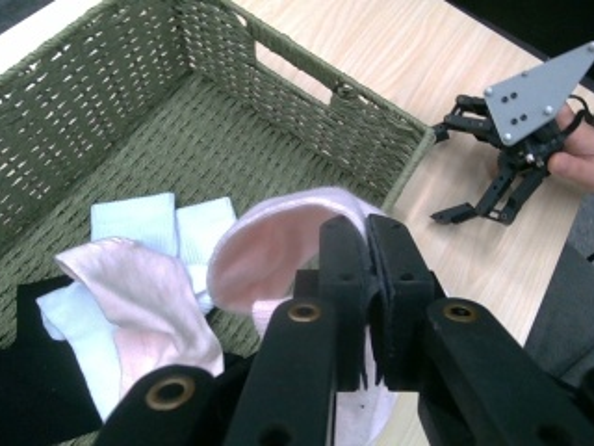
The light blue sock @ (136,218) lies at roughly 34.7 centimetres from the camera.
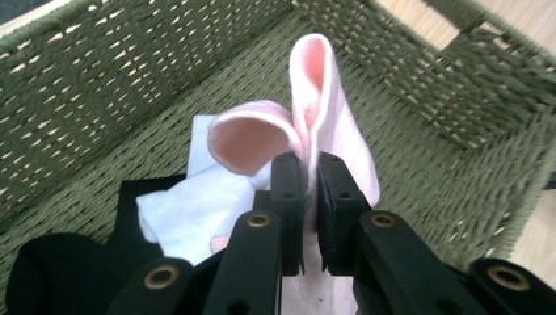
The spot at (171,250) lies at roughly 20.3 centimetres from the camera.
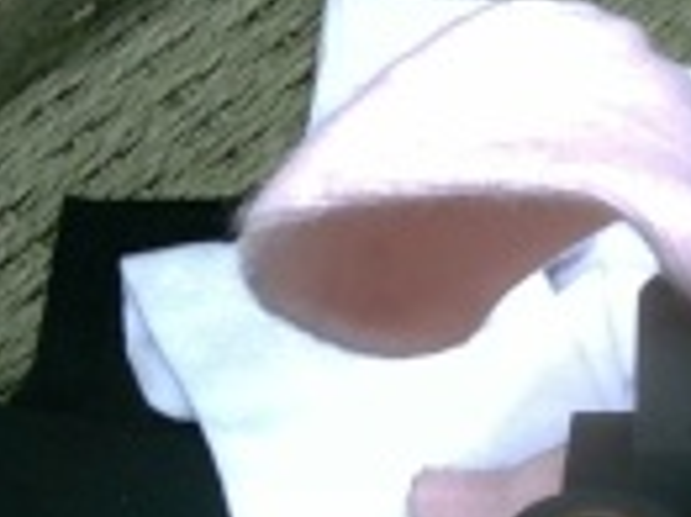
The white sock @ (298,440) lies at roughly 25.0 centimetres from the camera.
